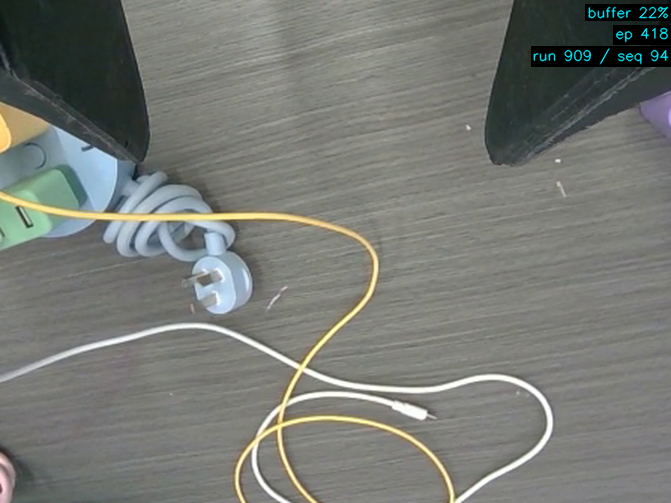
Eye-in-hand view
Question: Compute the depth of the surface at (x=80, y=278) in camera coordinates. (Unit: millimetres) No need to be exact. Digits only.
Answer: 385

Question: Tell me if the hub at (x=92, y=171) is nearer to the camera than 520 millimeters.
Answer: Yep.

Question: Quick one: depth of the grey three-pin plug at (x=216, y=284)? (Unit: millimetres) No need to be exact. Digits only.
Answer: 349

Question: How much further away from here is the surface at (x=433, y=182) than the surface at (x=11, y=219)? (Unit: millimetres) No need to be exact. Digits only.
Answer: 63

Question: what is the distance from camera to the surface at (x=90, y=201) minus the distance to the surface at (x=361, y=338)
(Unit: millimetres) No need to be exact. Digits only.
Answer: -65

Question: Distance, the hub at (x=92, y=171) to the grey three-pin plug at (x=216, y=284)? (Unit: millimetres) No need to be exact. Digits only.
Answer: 96

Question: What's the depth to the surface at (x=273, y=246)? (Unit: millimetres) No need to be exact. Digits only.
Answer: 370

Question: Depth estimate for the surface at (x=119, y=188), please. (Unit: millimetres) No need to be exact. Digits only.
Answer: 330

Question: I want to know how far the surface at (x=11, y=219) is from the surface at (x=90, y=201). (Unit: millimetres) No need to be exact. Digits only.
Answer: 50

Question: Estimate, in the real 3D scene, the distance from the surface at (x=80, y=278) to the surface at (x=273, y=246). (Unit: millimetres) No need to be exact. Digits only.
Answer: 134

